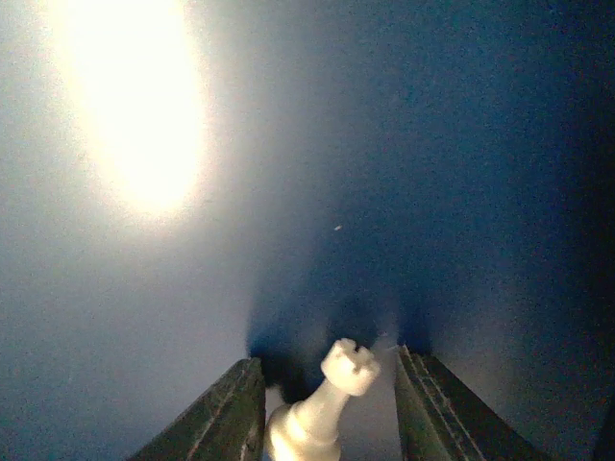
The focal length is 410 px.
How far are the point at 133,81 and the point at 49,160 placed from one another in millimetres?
25

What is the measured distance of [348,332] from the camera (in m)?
0.09

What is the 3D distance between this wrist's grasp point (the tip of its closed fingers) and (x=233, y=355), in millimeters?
25

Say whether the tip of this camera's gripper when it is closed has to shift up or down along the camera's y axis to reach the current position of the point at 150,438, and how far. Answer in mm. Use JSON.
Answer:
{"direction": "down", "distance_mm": 19}

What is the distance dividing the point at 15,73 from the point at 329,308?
7.5 cm

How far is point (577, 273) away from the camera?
80 mm

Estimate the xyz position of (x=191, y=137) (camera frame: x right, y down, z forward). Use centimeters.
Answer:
(-2.2, -1.7, 7.9)

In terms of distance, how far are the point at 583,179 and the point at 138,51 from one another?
8.4 centimetres

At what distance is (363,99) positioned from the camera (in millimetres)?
73

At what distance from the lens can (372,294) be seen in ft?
0.28

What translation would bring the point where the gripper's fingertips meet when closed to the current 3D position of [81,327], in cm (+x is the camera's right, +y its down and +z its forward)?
(-6.0, -1.2, 0.3)

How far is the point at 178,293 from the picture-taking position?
0.301ft

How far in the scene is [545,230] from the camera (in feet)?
0.25

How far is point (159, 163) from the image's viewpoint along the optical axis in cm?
8.2

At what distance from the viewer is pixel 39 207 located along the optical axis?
0.289ft

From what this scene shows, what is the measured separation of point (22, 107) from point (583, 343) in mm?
123

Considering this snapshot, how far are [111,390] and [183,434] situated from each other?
5.2 cm

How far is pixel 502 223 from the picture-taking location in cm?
7.8

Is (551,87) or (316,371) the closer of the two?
(551,87)

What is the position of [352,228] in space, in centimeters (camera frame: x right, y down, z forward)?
(0.9, 0.0, 8.2)

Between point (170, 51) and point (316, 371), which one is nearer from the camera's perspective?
point (170, 51)

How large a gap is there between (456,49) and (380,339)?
59 mm

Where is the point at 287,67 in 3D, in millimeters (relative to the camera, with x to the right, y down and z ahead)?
(-3, -29, 73)

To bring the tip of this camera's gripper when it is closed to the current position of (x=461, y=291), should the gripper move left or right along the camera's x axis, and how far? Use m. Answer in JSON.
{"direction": "right", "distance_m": 0.025}
